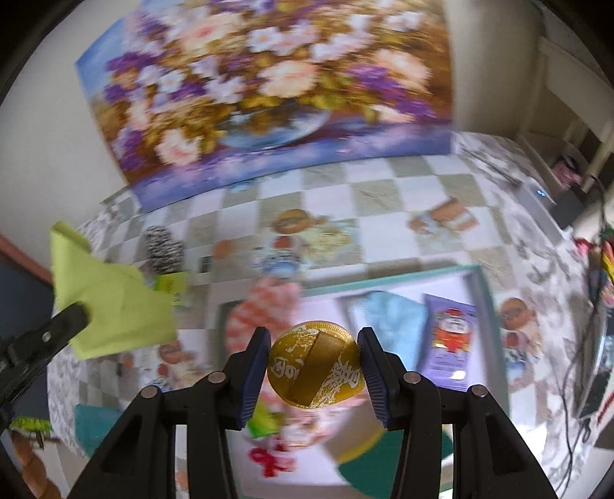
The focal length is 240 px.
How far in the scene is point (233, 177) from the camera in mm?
356

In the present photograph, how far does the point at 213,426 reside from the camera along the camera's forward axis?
5.3 centimetres

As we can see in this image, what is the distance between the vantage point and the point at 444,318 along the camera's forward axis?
0.677 ft

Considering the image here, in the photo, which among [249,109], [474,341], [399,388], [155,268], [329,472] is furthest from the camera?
[155,268]

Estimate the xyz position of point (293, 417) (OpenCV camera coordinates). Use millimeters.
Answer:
(-15, 127, 174)

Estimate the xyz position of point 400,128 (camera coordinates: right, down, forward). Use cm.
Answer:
(13.3, -21.2, 28.6)

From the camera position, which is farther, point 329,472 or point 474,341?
point 474,341

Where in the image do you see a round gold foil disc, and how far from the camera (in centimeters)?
(316, 367), 10.6 centimeters

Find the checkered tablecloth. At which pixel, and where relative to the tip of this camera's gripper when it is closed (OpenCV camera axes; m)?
(384, 200), offset (0.096, -0.130, 0.163)

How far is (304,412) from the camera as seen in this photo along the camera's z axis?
174 millimetres

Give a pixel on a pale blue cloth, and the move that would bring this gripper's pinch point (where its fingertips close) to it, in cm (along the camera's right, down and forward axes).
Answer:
(392, 319), offset (7.5, 1.0, 8.1)

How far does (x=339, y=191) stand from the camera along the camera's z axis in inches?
12.31

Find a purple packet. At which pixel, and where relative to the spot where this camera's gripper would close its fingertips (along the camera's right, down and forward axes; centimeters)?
(451,342), offset (13.6, 3.4, 6.4)

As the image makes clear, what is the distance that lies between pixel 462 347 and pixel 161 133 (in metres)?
0.50

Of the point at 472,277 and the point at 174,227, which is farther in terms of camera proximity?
the point at 174,227

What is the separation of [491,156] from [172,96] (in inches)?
21.25

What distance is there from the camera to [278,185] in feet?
1.12

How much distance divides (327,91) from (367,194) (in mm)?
158

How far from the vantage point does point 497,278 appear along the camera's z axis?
223 millimetres

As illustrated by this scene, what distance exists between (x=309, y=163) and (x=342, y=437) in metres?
0.37

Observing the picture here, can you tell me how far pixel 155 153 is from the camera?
302 mm
